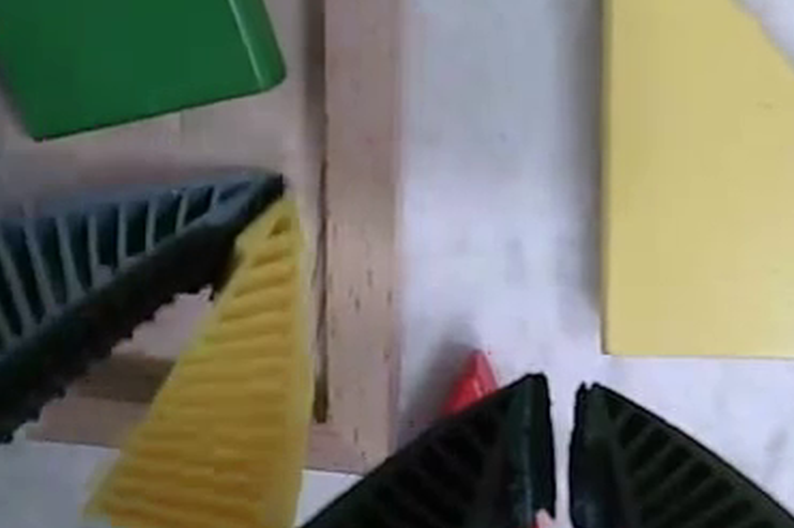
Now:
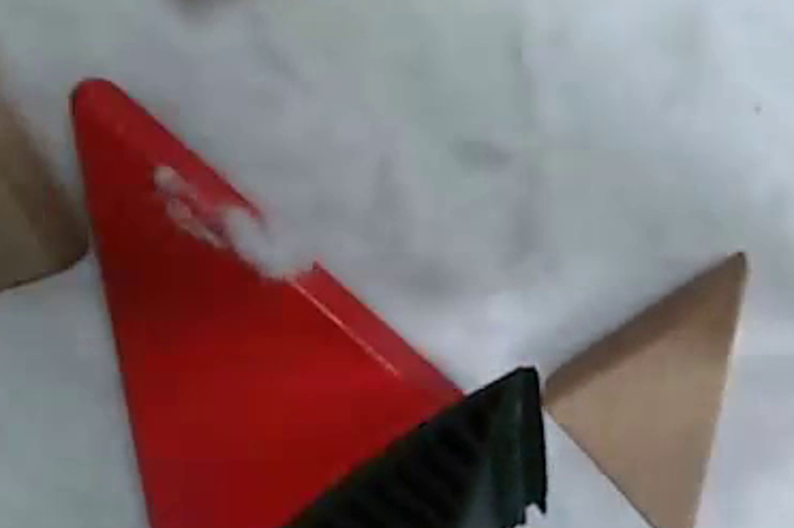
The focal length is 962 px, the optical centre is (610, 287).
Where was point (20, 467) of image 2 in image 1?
out of view
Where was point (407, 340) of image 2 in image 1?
out of view
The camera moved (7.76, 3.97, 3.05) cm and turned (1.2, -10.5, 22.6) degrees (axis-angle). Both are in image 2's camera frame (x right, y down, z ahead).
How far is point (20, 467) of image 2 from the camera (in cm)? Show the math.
Match in image 1: out of view, so can't triangulate
Estimated depth ≈ 15.2 cm
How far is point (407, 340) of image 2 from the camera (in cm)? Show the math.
Match in image 1: out of view, so can't triangulate
Estimated depth ≈ 14.0 cm
